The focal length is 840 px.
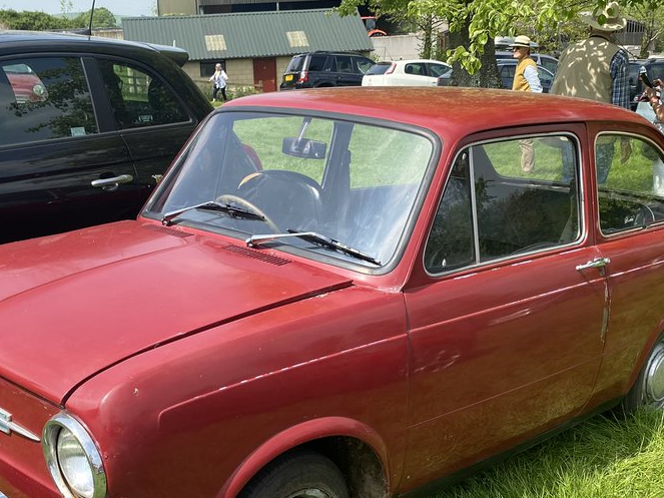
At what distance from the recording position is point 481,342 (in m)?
3.18

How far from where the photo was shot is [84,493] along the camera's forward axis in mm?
2273

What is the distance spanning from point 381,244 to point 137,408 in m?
1.20

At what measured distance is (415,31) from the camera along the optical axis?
2079 inches

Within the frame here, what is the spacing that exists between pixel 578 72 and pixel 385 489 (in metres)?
6.48

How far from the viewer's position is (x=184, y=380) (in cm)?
231

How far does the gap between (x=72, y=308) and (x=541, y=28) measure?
5.83 metres

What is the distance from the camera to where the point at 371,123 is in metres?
3.45

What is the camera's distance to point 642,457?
4078 mm

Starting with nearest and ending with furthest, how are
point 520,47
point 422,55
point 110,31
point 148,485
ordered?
point 148,485 < point 520,47 < point 422,55 < point 110,31

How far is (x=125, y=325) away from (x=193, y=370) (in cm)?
34

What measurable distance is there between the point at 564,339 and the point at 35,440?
220 cm

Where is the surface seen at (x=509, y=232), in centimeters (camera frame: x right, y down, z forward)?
(72, -6, 349)

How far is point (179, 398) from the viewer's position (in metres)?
2.28

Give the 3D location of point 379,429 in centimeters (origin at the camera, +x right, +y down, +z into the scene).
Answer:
(16, 62, 286)

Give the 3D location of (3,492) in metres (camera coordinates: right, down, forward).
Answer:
(-1.05, 0.78, 2.58)

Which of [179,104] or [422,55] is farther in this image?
[422,55]

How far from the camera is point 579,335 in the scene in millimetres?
3654

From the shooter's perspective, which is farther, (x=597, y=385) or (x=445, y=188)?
(x=597, y=385)

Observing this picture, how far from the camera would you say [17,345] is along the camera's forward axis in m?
2.50

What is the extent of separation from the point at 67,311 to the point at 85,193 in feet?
8.25

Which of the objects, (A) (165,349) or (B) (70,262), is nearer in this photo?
(A) (165,349)

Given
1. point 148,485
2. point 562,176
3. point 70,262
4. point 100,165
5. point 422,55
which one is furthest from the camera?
point 422,55
